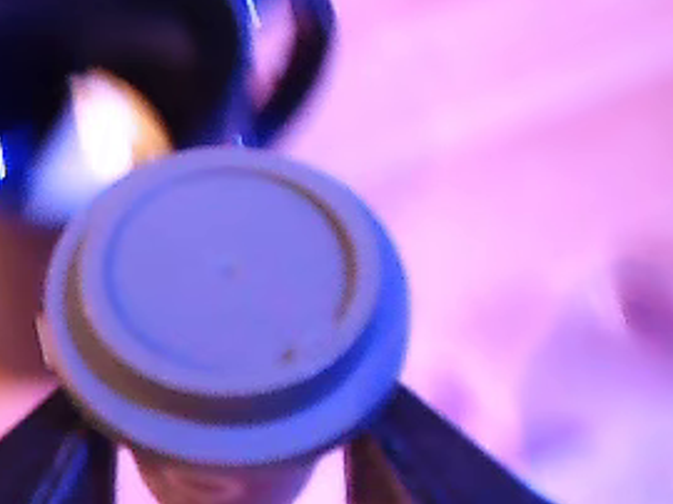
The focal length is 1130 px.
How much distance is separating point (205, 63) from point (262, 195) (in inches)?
5.92

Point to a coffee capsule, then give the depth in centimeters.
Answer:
(228, 300), 10.6 centimeters

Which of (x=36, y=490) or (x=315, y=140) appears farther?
(x=315, y=140)

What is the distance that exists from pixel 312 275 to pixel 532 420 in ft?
0.706

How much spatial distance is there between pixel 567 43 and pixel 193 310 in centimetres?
29.6

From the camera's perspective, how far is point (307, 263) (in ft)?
0.363

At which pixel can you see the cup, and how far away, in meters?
[26, 83], 0.292 meters

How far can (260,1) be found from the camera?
0.256m

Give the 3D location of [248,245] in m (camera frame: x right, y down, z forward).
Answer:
(-0.009, -0.001, 0.111)

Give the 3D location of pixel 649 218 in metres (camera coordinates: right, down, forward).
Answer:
(0.091, -0.011, 0.351)

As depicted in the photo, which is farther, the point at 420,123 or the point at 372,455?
the point at 420,123

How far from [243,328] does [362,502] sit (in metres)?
0.025

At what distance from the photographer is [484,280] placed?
0.331m

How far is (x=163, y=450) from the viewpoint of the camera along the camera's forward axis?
0.102 m

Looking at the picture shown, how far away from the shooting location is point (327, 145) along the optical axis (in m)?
0.342

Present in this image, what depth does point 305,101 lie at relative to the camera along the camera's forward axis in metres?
0.313

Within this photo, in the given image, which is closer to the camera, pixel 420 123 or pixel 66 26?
pixel 66 26

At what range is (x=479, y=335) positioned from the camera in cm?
32.3

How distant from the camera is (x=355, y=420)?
10.6 centimetres
